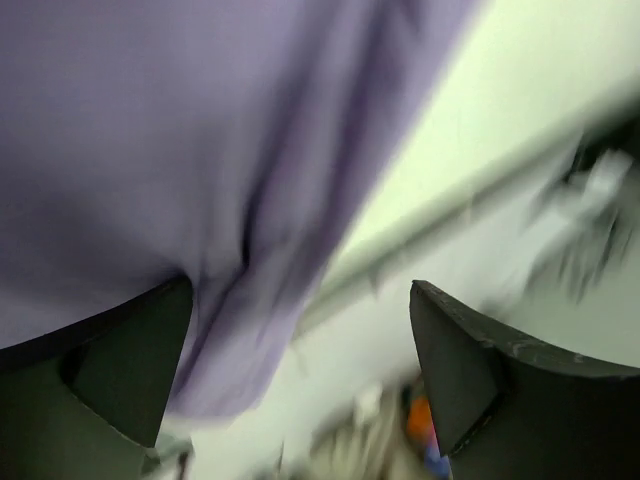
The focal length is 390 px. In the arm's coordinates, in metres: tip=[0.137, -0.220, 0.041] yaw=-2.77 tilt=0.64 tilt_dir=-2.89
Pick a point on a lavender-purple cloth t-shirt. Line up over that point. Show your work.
Lavender-purple cloth t-shirt: at (207, 140)
Spot straight below the gripper: (261, 241)
Offset right in the image ≈ -0.010 m
Offset up in the image ≈ 0.057 m
Image right, in the arm's axes = (cos(yaw), sin(yaw)) = (cos(-2.77), sin(-2.77)) = (-0.932, -0.363)
Image up, in the arm's axes = (-sin(yaw), cos(yaw)) = (0.363, -0.932)
Move = offset right · image right + offset up · image up = -0.010 · (-0.932, -0.363) + 0.057 · (0.363, -0.932) = (0.030, -0.049) m
New position = tip + move = (0.137, -0.220) + (0.030, -0.049) = (0.167, -0.269) m
Length of the move = √(0.030² + (-0.049)²) = 0.057 m
Lined up before moving (within 0.02 m)? 0.057 ≥ 0.02, so no
